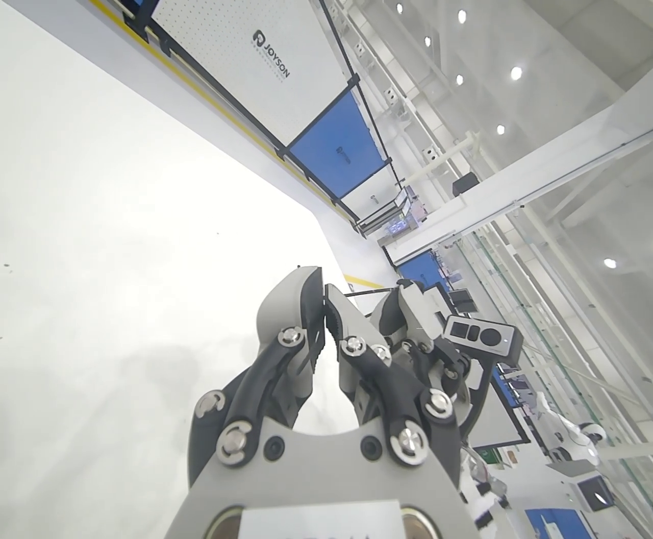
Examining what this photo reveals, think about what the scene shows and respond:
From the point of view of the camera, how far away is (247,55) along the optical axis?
1.667 metres

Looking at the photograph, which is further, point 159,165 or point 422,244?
point 422,244

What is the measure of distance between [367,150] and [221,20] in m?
1.776

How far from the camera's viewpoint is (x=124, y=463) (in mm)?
153

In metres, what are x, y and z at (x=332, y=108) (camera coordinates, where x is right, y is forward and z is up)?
(0.085, 2.209, 1.706)

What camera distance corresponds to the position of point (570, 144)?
265.1 cm

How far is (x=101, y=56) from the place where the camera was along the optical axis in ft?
3.512

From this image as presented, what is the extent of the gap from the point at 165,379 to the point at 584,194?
17.081ft

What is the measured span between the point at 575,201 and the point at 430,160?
8.060ft

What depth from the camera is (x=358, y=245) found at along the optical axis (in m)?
3.484

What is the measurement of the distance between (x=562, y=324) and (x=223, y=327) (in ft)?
19.822

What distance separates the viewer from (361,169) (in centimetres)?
299.8

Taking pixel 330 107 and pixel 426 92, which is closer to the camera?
pixel 330 107

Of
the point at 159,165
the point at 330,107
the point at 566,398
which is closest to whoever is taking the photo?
the point at 159,165

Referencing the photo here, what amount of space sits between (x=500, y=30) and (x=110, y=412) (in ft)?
17.610

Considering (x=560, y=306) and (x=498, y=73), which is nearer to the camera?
(x=498, y=73)

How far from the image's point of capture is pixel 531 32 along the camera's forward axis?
2716 mm

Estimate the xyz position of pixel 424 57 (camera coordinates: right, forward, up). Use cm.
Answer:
(204.1, 458.9, 463.8)

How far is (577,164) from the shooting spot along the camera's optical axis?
102.38 inches

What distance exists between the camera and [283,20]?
5.114 ft

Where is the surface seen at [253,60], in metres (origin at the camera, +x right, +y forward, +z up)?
(-0.533, 1.702, 1.688)

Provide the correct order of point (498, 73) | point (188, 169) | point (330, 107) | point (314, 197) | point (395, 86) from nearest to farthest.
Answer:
point (188, 169), point (330, 107), point (314, 197), point (498, 73), point (395, 86)

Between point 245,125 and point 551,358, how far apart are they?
20.122 feet
